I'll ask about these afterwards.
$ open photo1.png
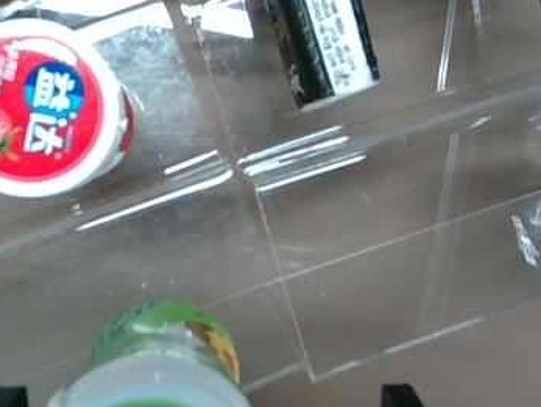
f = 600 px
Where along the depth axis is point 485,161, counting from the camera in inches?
14.8
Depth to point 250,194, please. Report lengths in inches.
14.1
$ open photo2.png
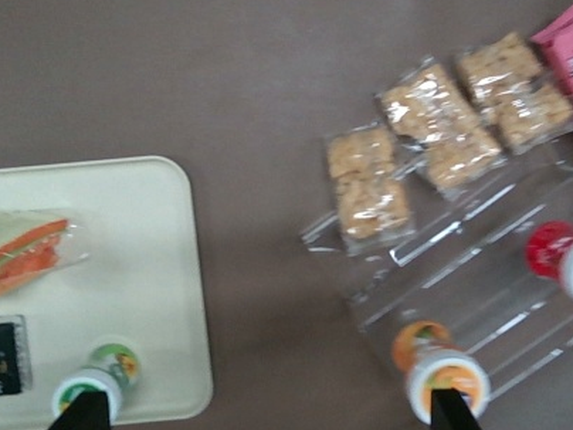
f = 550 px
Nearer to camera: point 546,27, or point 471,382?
point 471,382
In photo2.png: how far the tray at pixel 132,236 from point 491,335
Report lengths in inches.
14.8
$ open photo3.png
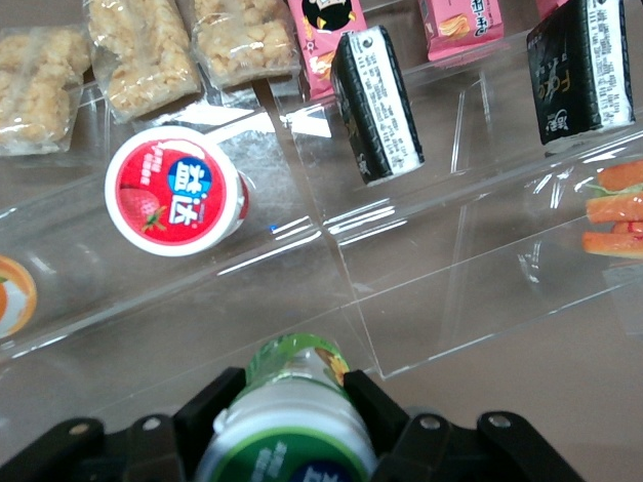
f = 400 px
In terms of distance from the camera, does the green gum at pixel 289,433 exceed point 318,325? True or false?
False.
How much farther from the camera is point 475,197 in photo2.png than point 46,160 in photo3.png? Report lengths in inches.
8.5
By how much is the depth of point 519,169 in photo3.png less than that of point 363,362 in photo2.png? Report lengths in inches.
8.3
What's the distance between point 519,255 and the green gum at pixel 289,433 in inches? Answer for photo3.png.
12.6
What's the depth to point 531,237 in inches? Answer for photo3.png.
14.0
